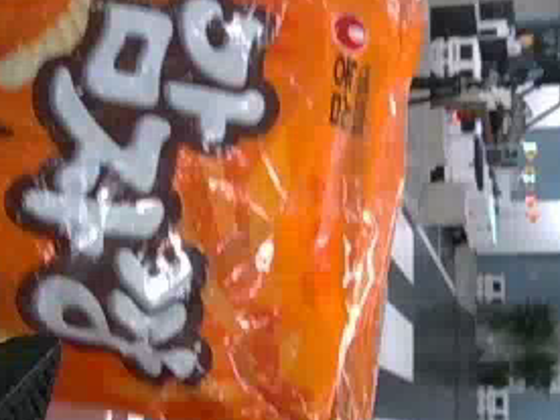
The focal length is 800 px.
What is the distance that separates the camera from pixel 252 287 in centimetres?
24.5

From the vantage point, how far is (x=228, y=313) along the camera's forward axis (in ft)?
0.802

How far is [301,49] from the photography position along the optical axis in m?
0.256

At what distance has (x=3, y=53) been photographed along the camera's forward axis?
236mm

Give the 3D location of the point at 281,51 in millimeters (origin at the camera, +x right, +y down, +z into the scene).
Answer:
(1, -51, 253)

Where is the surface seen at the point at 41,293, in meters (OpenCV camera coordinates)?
(-0.067, 0.023, 0.238)

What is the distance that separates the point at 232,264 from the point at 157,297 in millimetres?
23

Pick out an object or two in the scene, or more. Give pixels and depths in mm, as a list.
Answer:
- orange bag [222, 163]: 242 mm

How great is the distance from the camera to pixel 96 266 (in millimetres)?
237

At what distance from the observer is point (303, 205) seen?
0.817 ft

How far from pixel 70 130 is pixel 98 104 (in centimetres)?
1.1

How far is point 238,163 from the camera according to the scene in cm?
24.3

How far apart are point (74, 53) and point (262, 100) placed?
0.057 m

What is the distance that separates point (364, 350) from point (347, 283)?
2.4 cm

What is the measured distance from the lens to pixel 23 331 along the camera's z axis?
0.802ft
